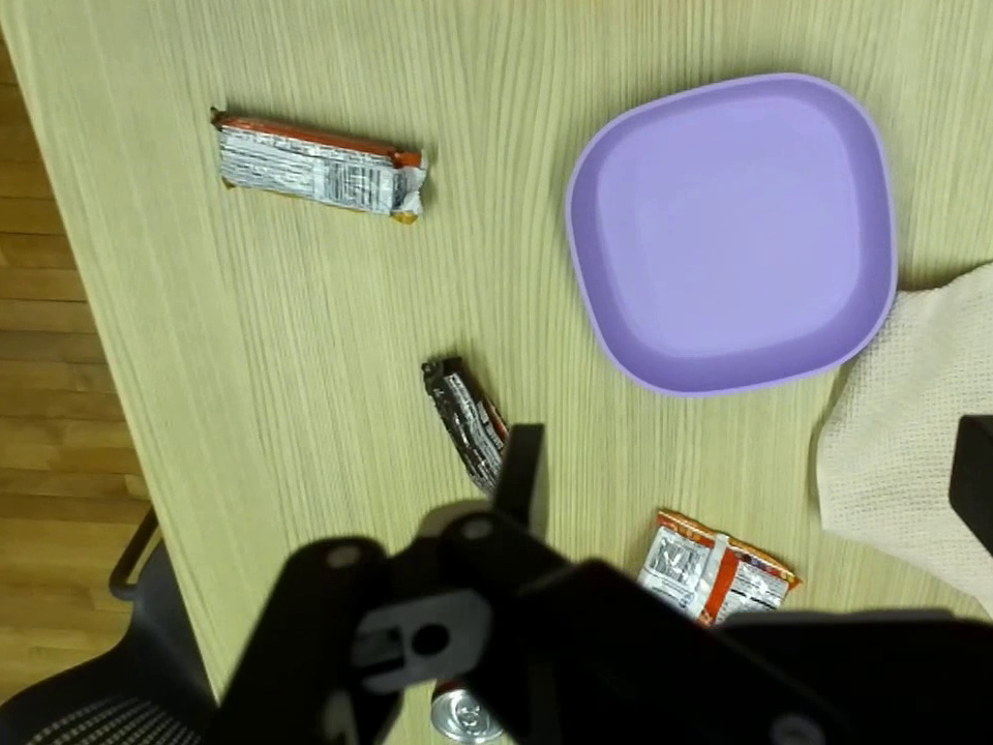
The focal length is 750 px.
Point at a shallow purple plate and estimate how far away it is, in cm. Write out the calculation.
Position in the image: (732, 226)
Endpoints: (575, 268), (891, 203)
Span in pixels = √((891 − 575)² + (268 − 203)²) = 323 px
Physical span ≈ 18.6 cm
Depth = focal length × physical span / span in pixels = 750 × 18.6 / 323 = 43.2 cm
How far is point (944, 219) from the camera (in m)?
0.457
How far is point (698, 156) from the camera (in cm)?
44.5
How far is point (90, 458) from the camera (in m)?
1.425
